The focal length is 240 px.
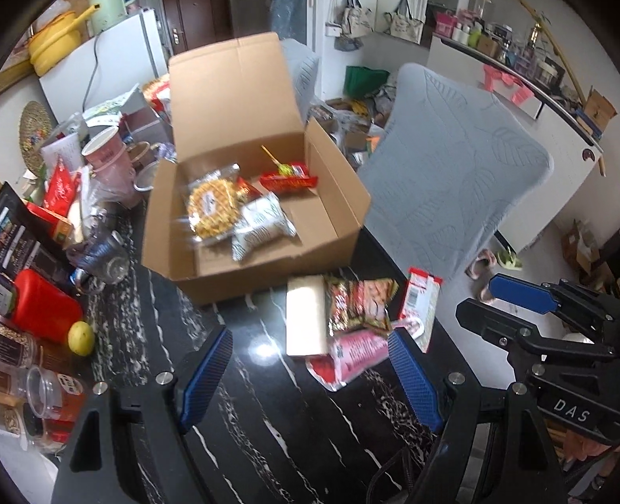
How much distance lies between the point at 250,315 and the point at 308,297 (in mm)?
89

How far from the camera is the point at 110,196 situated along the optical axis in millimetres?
323

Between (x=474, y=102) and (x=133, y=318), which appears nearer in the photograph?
(x=133, y=318)

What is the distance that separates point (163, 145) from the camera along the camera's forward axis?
449 millimetres

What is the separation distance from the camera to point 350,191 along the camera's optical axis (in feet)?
0.98

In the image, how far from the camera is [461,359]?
0.920ft

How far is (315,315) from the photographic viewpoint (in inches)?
10.97

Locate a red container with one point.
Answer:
[46, 307]

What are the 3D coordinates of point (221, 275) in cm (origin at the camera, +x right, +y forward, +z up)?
(-9.9, 26.0, -2.5)

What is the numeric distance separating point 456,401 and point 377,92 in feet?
7.11

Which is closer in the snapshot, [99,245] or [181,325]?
[181,325]

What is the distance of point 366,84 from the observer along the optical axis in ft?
5.53

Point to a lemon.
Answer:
(80, 337)

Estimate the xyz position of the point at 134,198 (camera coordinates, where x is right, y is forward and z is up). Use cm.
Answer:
(-37.1, 40.9, 11.8)

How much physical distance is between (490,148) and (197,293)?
0.64m

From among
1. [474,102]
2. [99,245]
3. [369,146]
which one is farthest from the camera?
[369,146]

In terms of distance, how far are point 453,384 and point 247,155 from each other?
438mm

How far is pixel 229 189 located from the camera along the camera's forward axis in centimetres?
34.0

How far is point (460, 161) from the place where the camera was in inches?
18.50
